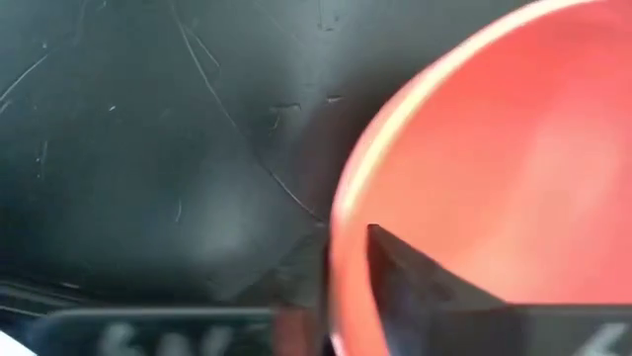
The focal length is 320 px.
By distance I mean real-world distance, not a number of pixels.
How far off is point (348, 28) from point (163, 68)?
7.9 centimetres

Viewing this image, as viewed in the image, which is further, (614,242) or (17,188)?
(614,242)

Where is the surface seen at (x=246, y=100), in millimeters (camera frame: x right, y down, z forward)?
(-32, -35, 139)

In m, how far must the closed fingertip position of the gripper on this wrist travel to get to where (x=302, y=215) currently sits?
0.052

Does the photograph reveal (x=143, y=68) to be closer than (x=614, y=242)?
Yes

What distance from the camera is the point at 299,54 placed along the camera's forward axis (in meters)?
0.137

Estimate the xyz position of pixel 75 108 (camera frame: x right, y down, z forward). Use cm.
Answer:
(-9.8, -2.9, 12.8)

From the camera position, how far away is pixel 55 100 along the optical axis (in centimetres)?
12.6

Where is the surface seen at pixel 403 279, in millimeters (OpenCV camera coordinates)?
(18, 21, 69)

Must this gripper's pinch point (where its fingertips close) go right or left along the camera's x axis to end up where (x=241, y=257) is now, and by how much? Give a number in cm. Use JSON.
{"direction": "left", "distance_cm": 4.8}

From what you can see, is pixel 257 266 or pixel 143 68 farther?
pixel 257 266

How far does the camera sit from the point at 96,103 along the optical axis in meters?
0.129

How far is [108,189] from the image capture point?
0.139 meters

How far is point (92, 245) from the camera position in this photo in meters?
0.144

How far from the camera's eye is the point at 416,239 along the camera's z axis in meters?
0.146

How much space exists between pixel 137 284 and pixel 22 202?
5.9cm

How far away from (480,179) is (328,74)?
8.6cm

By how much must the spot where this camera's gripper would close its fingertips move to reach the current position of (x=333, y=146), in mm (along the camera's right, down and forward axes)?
(-3, -35, 41)

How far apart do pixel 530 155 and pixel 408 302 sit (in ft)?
0.407

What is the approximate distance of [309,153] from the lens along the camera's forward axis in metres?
0.150

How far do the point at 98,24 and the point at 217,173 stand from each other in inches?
2.87

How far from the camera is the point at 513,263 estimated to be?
0.159 m

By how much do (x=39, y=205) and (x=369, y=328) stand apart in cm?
14.7

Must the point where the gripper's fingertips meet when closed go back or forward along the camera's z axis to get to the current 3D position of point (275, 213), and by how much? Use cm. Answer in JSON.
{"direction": "forward", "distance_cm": 4.6}

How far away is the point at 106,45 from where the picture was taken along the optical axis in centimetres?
12.4
